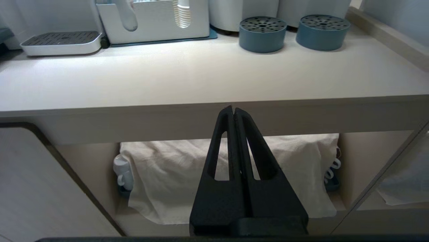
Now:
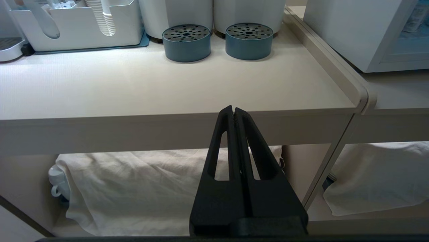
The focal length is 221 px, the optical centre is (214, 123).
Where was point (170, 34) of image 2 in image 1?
[247, 25]
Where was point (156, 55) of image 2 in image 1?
[228, 46]
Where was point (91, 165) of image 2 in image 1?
[153, 155]
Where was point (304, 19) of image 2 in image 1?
[365, 11]
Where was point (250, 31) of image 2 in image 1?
[323, 22]
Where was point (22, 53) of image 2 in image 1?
[101, 46]
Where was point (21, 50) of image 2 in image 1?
[101, 43]
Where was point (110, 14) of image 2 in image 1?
[188, 6]
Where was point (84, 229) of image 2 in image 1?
[145, 217]
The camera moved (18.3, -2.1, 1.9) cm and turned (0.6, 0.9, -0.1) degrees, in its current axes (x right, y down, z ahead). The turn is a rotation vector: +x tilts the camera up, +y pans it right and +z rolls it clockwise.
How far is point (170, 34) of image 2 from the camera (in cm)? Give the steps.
In image 1: (247, 25)
Lens distortion: small
Without the rotation = (247, 25) rotated by (-0.6, -0.9, 0.1) degrees = (243, 28)
Parallax in x = 243 − 170 = 73 px
Pixels from centre = 243 − 214 = 29 px
Depth = (focal length × move right − pixels from centre × move ahead) ÷ parallax = (221 × 18.3 − 29 × 1.9) ÷ 73 = (4044.3 − 55.1) ÷ 73 = 3989.2 ÷ 73 = 54.6 cm
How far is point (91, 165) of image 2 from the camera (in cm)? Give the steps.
In image 1: (153, 155)
Lens distortion: small
Without the rotation = (153, 155) rotated by (-0.6, -0.9, 0.1) degrees = (149, 157)
Parallax in x = 149 − 91 = 58 px
Pixels from centre = 149 − 214 = -65 px
Depth = (focal length × move right − pixels from centre × move ahead) ÷ parallax = (221 × 18.3 − (-65) × 1.9) ÷ 58 = (4044.3 − (-123.5)) ÷ 58 = 4167.8 ÷ 58 = 71.9 cm
